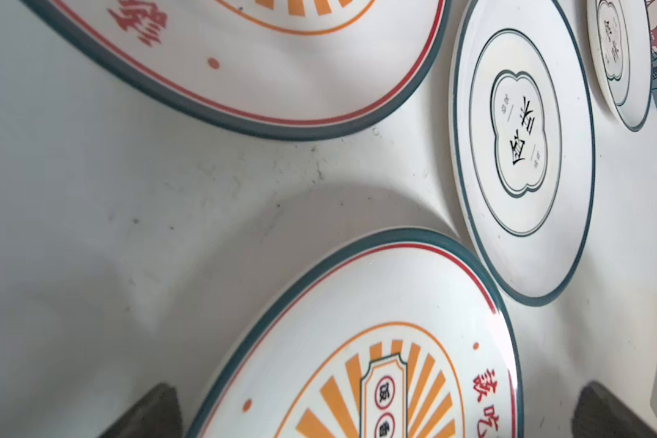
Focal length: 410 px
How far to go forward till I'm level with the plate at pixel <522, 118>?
6.9 in.
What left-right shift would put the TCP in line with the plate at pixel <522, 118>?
Right: 3.7 in.
